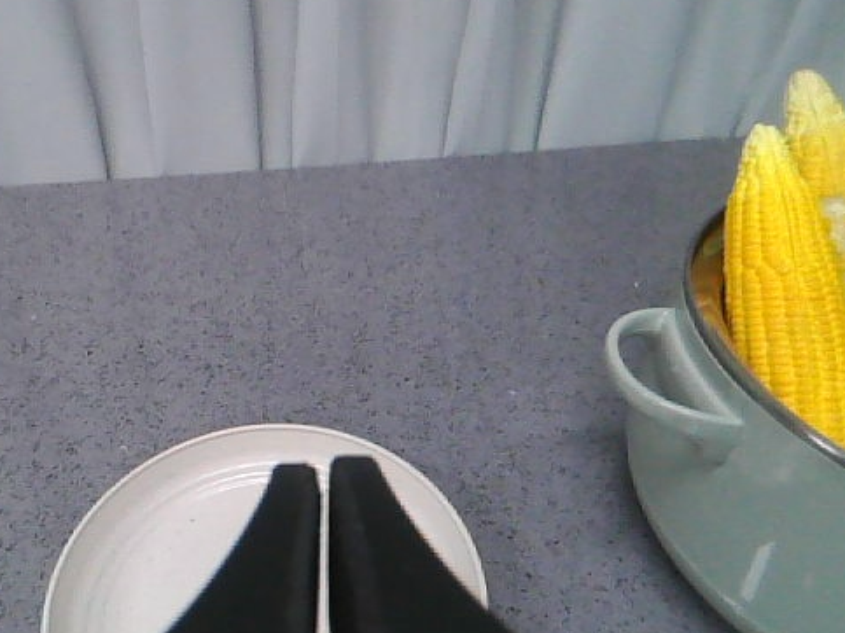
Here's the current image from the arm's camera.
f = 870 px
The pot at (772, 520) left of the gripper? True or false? false
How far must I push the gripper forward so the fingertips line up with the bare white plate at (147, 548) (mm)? 252 mm
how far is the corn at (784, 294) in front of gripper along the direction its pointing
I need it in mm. 240 mm
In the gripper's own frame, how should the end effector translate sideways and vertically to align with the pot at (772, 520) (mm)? right by 174 mm, then down by 128 mm
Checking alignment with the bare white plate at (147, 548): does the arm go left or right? left
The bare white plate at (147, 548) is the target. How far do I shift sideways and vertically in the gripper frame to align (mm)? left by 80 mm, then down by 198 mm
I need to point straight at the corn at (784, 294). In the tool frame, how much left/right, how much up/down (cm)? right by 20.0 cm, then down by 6.2 cm
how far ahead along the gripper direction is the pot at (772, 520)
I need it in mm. 175 mm
